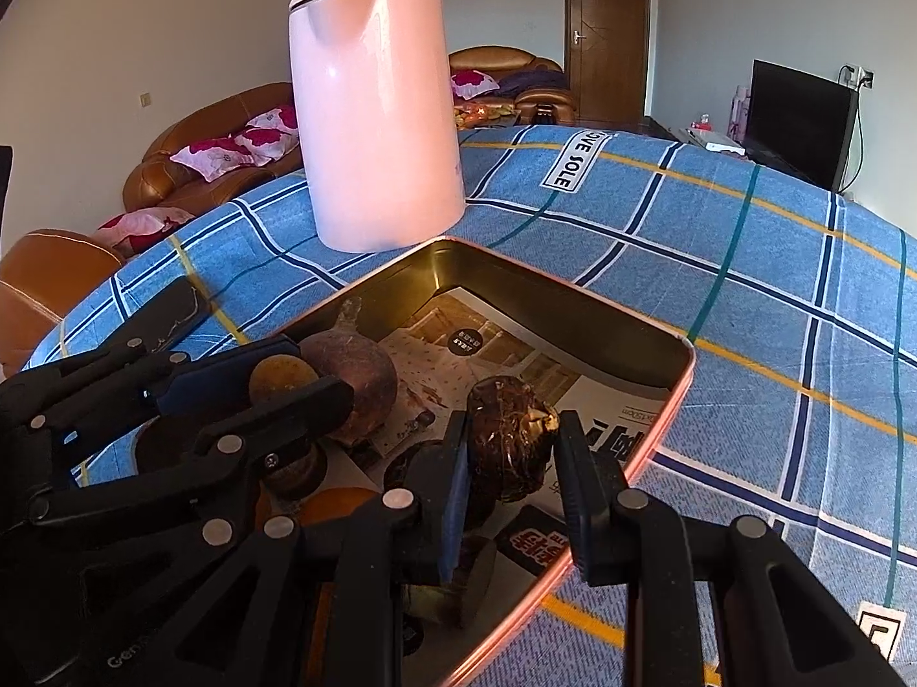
* **estimated width of the dark wrinkled fruit at pixel column 514, row 427:** 2 cm
* **lens-to-blue plaid cloth distance:** 18 cm
* **the dark wrinkled fruit at pixel column 514, row 427 distance from lens:** 10 cm
